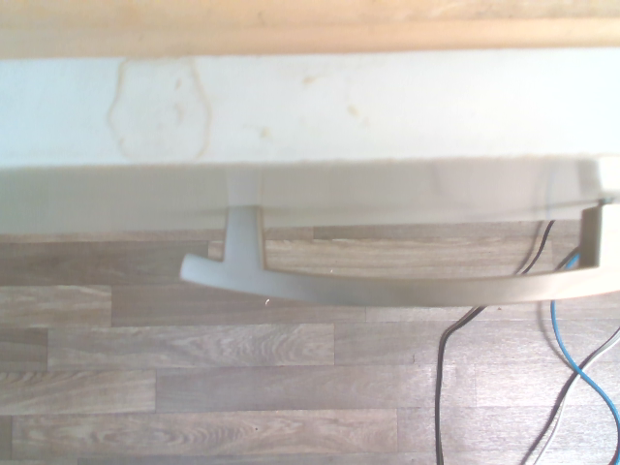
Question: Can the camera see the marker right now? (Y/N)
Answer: N

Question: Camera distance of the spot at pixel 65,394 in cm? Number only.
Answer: 91.2

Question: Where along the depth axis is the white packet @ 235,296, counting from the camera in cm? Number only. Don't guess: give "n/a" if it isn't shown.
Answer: n/a

